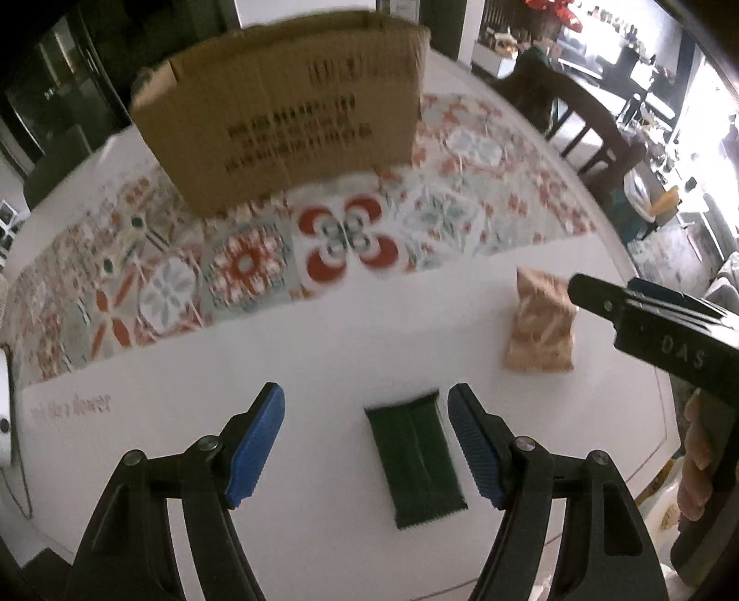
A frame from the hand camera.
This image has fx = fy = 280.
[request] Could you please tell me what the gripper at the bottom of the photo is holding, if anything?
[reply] Nothing
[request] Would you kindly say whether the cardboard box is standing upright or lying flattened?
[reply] Standing upright
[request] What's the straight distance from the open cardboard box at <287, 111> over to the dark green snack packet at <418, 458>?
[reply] around 26.4 centimeters
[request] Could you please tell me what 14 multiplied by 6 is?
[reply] 14 multiplied by 6 is 84.
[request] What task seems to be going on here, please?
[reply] Picking up small packets
